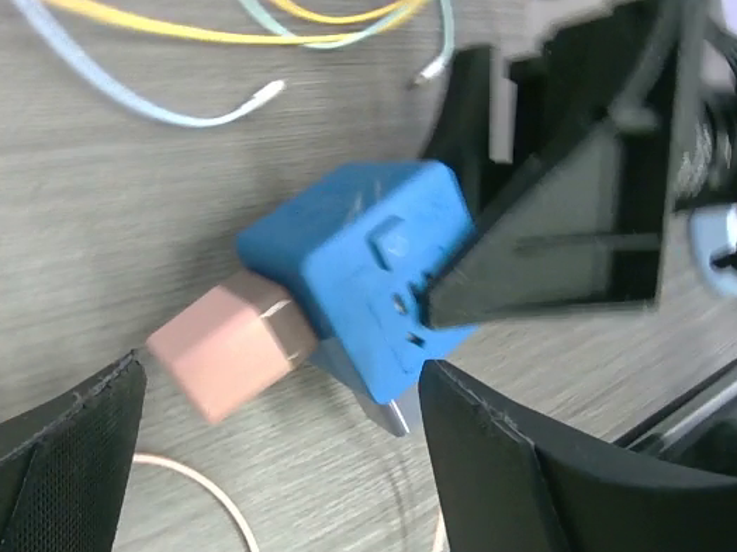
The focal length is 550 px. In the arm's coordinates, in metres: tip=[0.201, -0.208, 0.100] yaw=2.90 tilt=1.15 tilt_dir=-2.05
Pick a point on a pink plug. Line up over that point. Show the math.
Pink plug: pixel (227, 347)
Going straight down, the gripper lands at: (253, 379)
Gap right in the image ≈ -0.009 m
Gap up in the image ≈ 0.009 m
Image right, in the arm's axes = (cos(yaw), sin(yaw)) = (cos(2.90), sin(2.90)) = (-0.971, 0.239)
Image up, in the arm's axes = (-sin(yaw), cos(yaw)) = (-0.239, -0.971)
Move = gap right × image right + gap up × image up = -0.009 × (-0.971, 0.239) + 0.009 × (-0.239, -0.971) = (0.007, -0.011) m
New position = tip + move = (0.201, -0.208) + (0.007, -0.011) = (0.208, -0.219) m
Length of the move = √(0.007² + (-0.011)²) = 0.013 m
Lined up already (within 0.02 m)? 0.013 < 0.02, so yes
